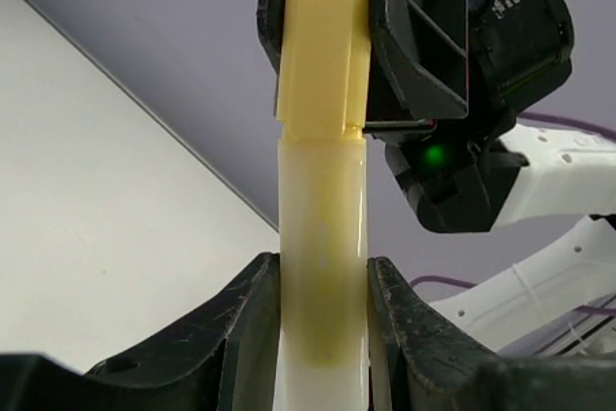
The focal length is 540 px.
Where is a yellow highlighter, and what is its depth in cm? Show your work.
Location: (328, 45)
Endpoints: (279, 201), (365, 202)
Size in pixels = √((365 − 279)² + (202 − 201)²) = 86 px
Real size ≈ 2.3 cm
Distance = focal length × real size ÷ size in pixels = 540 × 2.3 ÷ 86 = 14.4 cm
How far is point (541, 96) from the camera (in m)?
0.313
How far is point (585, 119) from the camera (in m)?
0.706
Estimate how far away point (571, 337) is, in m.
0.795
